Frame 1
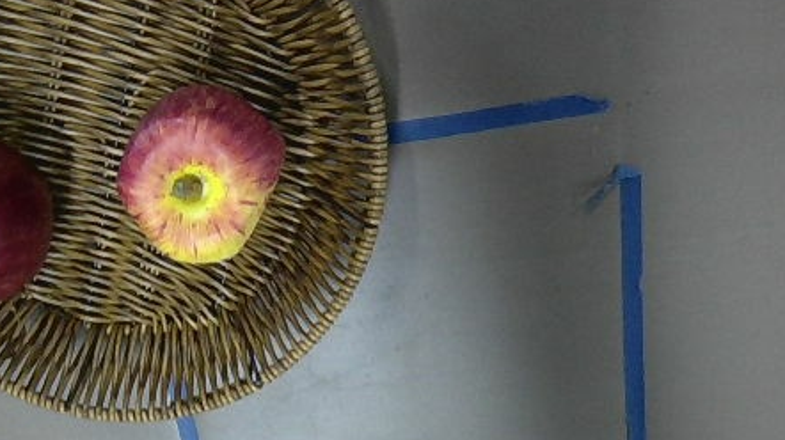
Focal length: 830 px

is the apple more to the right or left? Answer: left
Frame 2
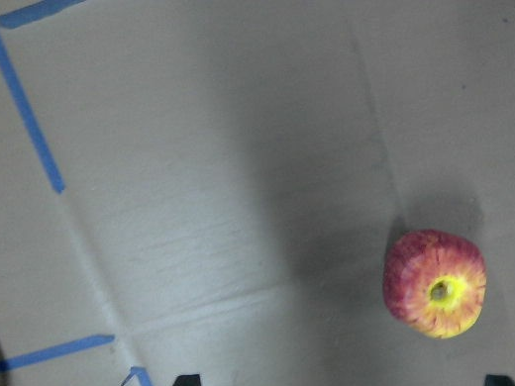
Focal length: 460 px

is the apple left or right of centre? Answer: right
